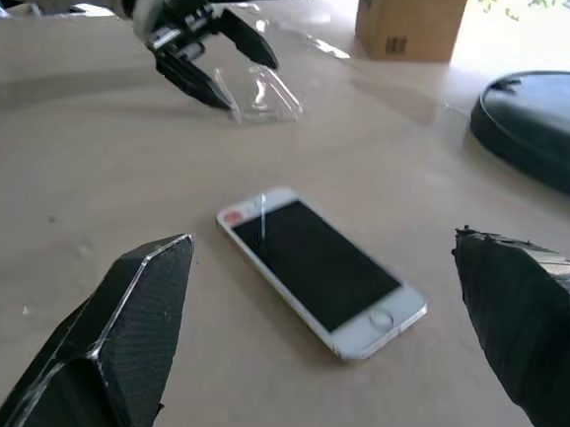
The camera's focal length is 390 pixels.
Query: Is the spot at pixel <367, 69> in excess of 28 centimetres from the lens? Return a boolean.
Result: True
Query: Depth check: is the spot at pixel <179, 123> in front of the spot at pixel <523, 218> from the camera's point of view? Return a boolean.
Result: False
Query: Give me the depth of the spot at pixel <254, 388>. Round it. Don't use digits.
Result: Sixteen centimetres.
Query: Depth to the spot at pixel <473, 132>, please. Round it. Don't use digits.
Result: Thirty-four centimetres.
Query: Please compute the straight-line distance between the spot at pixel <297, 352> and the spot at pixel <473, 132>. Round it. Don't use digits.
Result: Twenty-seven centimetres.
Query: Give me the depth of the spot at pixel <297, 352>. Round it. Don't use digits.
Result: Eighteen centimetres.
Query: Need depth of the spot at pixel <422, 417> from the camera. Round it. Don't use digits.
Result: Sixteen centimetres.
